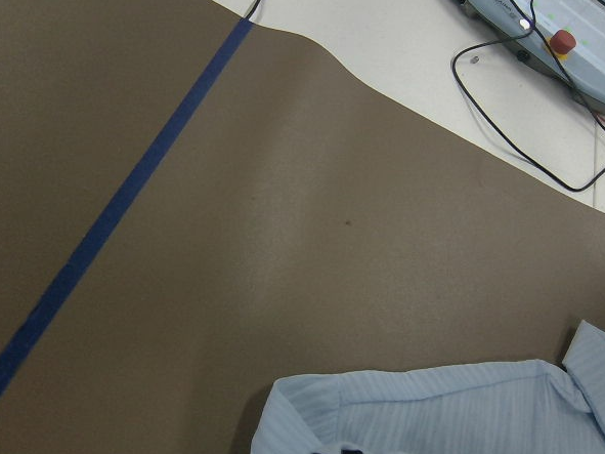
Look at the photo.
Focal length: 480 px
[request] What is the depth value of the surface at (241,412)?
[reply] 227 millimetres
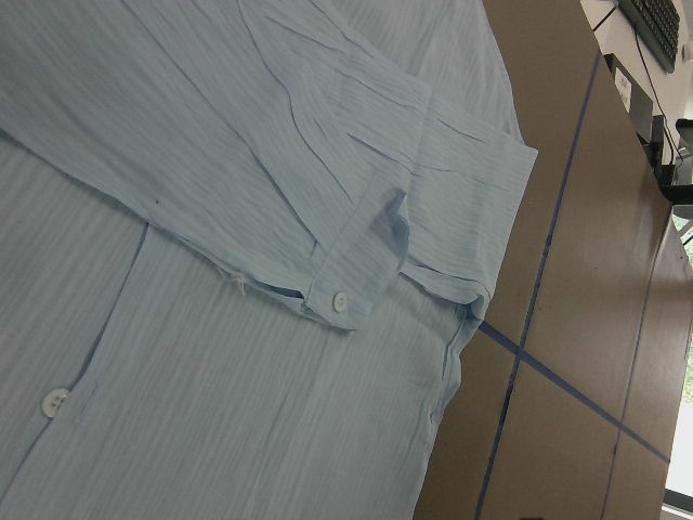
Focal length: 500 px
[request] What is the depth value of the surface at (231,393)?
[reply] 276 millimetres
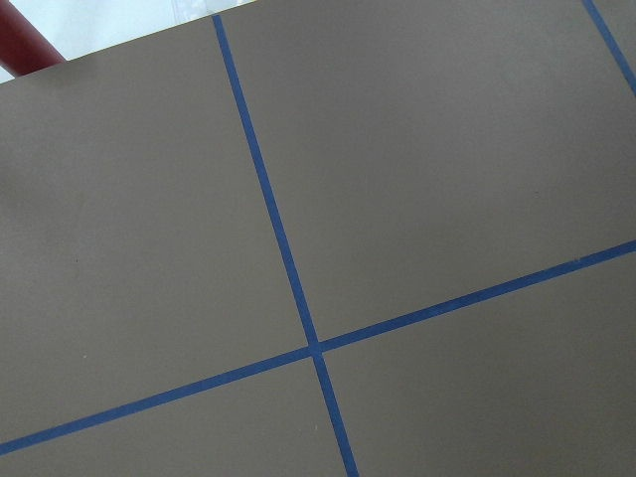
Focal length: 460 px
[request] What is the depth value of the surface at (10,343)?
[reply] 464 millimetres
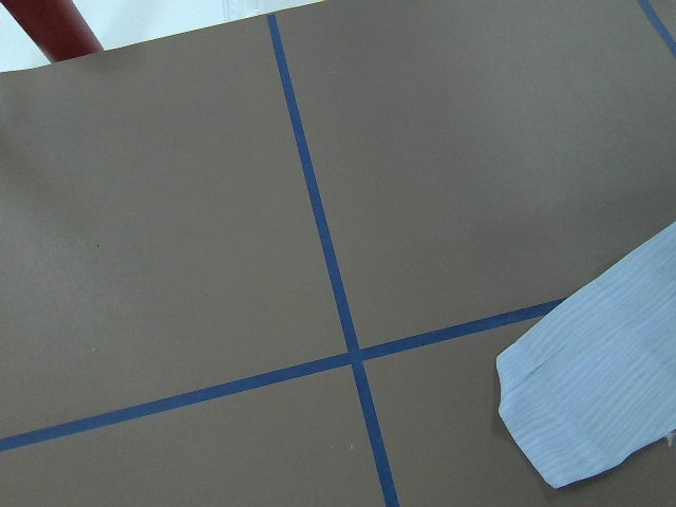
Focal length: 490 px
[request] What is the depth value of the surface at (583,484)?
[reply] 366 millimetres
